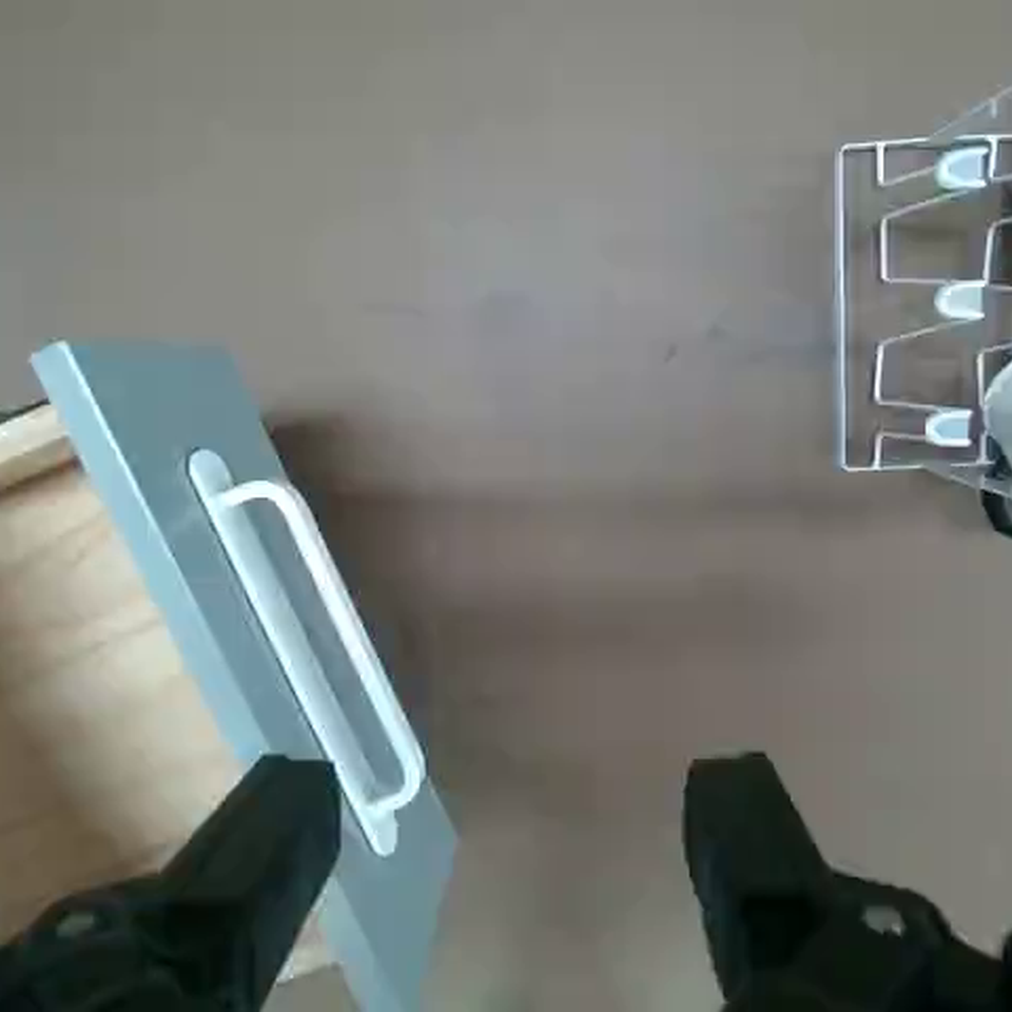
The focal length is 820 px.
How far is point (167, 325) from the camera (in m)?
0.596
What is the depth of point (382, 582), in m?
0.632
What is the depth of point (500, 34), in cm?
55.4
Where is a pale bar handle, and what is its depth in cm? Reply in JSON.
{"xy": [355, 620], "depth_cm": 37.3}
